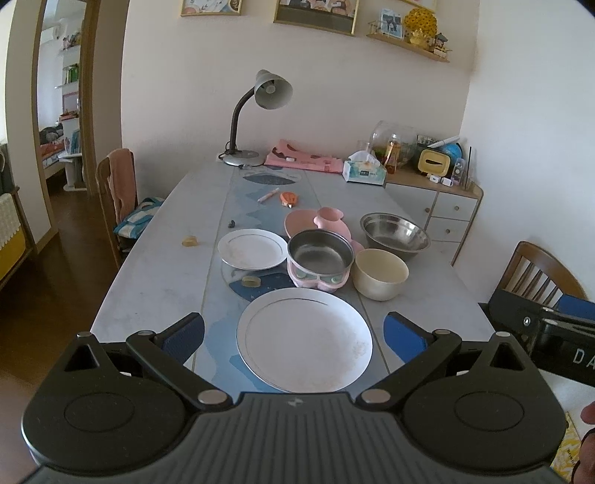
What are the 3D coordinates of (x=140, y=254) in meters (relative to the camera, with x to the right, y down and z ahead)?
(-0.339, 0.014, 0.546)

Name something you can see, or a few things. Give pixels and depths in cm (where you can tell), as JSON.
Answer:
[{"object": "pink holder", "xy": [314, 280], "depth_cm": 46.1}, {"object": "wide steel bowl", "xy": [394, 235], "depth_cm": 72.4}, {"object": "cream round bowl", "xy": [380, 274]}, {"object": "big round white plate", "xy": [304, 341], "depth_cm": 42.1}, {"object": "long grey counter", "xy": [156, 268], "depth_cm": 51.5}, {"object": "small white plate", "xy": [252, 248], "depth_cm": 62.1}]

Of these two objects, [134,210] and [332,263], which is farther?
[134,210]

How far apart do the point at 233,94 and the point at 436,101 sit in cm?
107.7

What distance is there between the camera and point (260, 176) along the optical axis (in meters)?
1.021

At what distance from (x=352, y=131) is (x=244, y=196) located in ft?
2.588

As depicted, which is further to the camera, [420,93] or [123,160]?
[420,93]

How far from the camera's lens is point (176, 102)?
3.725 feet

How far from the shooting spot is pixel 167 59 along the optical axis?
39.52 inches

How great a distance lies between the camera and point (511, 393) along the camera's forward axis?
0.048 metres

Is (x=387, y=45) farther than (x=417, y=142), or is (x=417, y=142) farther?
(x=417, y=142)

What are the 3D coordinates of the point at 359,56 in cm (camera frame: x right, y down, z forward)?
(31.6, -93.3, 109.8)

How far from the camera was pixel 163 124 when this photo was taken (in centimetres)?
118.5

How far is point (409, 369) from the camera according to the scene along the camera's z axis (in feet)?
0.228

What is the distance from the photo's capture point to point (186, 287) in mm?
487

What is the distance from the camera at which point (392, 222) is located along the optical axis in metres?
0.733

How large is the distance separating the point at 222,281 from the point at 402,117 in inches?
51.12

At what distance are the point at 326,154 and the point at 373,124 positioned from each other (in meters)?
0.299
